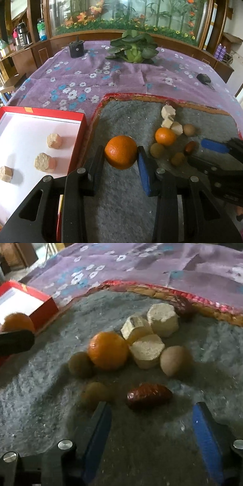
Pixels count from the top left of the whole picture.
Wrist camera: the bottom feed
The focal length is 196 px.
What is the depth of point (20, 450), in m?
0.125
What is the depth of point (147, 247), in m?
0.343
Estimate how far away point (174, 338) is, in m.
0.173
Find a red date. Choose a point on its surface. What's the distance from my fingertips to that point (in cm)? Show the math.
Where the fingertips would meet: pixel (150, 411), depth ≈ 12.9 cm
Red date: pixel (149, 396), depth ≈ 13.2 cm
Forward = object depth - fingertip depth = 13.2 - 12.9 = 0.3 cm
Right of the fingertips ≈ -0.1 cm
Down from the fingertips ≈ -1.0 cm
Distance = √(forward² + right² + down²) = √(0.3² + (-0.1)² + (-1.0)²) = 1.0 cm
